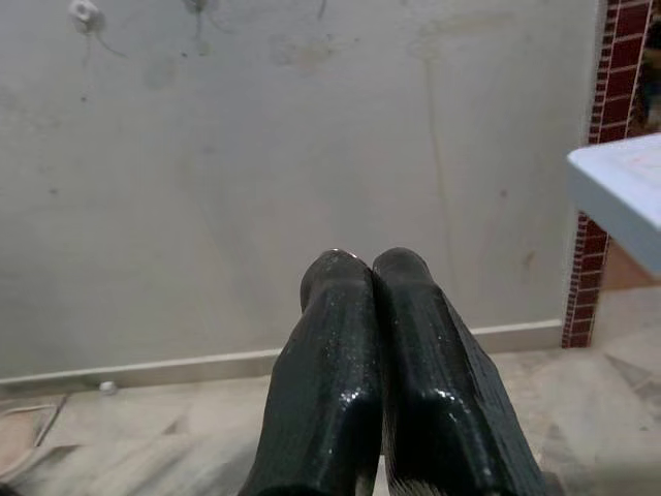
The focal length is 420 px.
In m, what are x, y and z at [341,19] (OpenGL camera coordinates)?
(0.022, 0.413, -0.776)

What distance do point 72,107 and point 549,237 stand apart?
106.7 centimetres

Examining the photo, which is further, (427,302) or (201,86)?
(201,86)

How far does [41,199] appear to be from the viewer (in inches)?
38.27

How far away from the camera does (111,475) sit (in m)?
1.044

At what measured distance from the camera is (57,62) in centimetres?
82.6

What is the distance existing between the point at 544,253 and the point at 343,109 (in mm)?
573

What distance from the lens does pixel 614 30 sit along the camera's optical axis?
0.751m

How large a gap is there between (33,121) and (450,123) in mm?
867

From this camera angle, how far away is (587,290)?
3.296ft

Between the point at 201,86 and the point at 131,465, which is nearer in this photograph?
the point at 201,86

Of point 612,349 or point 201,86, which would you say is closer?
point 201,86

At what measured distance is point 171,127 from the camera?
87.3 cm

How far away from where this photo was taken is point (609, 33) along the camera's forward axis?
75.6 centimetres

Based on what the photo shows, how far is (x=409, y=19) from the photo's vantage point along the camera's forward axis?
2.531ft

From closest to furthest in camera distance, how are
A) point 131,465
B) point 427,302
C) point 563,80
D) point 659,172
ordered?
point 427,302 → point 659,172 → point 563,80 → point 131,465

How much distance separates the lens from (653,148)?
0.419 metres

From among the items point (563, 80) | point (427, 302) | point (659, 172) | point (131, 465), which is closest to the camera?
point (427, 302)

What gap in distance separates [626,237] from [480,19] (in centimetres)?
58.3

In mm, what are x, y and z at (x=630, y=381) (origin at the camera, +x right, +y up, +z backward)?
(716, -332, -993)

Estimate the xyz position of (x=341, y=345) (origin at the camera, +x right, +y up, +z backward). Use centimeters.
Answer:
(0.2, -1.5, -6.1)

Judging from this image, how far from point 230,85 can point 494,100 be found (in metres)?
0.520

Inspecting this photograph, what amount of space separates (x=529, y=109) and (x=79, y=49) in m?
0.888
